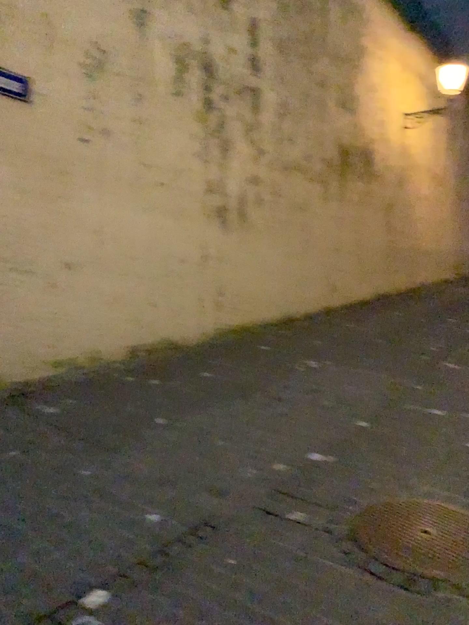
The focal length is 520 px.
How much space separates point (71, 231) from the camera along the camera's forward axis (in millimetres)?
4777

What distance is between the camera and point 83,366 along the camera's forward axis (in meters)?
4.94

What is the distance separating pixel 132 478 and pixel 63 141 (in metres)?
3.12

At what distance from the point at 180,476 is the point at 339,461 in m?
1.06

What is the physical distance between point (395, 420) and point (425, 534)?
1671 mm

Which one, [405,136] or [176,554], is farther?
[405,136]

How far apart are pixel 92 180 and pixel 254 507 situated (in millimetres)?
3378

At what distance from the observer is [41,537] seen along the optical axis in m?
2.45

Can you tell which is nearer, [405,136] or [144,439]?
[144,439]

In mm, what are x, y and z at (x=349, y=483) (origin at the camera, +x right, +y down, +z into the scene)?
(696, 1069, 3131)

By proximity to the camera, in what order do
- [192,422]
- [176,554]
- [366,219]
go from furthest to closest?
[366,219], [192,422], [176,554]

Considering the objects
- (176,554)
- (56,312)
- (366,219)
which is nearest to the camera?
(176,554)

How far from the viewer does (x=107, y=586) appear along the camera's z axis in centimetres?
212

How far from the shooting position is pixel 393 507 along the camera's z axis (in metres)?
2.86

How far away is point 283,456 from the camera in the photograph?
3.50 meters

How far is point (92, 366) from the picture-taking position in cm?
498

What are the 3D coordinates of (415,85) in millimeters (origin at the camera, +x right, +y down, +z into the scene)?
(1504, -1824, 4312)

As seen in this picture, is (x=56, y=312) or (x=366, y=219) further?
(x=56, y=312)

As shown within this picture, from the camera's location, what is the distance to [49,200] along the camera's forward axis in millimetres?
4633

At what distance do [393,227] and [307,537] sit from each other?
2.28 metres

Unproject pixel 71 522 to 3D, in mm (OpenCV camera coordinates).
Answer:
(-810, 1080, 2592)

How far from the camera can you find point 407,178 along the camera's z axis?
387 centimetres

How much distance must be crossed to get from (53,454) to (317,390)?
2.43 m
